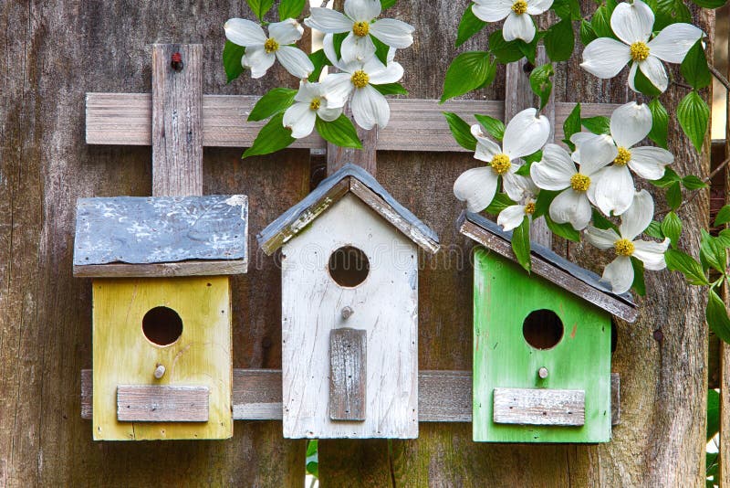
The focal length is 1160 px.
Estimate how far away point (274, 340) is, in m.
0.93
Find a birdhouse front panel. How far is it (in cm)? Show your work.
Location: (350, 326)
Opposite edges: (349, 193), (350, 436)
Span in the image = √((350 - 349)² + (436 - 193)²) = 243 px
Actual span ≈ 18.0 cm
Depth = focal length × actual span / span in the image = 1160 × 18.0 / 243 = 85.9 cm
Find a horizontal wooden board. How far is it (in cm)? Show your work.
Location: (267, 395)
Opposite edges: (81, 391), (614, 395)
Span in the image = √((614 - 81)² + (395 - 391)²) = 533 px
Actual span ≈ 41.2 cm
Depth = focal length × actual span / span in the image = 1160 × 41.2 / 533 = 89.7 cm
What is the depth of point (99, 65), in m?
0.94
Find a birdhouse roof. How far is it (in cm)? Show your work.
Location: (331, 196)
Opposite edges: (256, 237), (432, 229)
Span in the image = √((432 - 256)² + (237 - 229)²) = 176 px
Actual span ≈ 12.8 cm
Depth = focal length × actual span / span in the image = 1160 × 12.8 / 176 = 84.4 cm
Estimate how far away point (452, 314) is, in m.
0.94
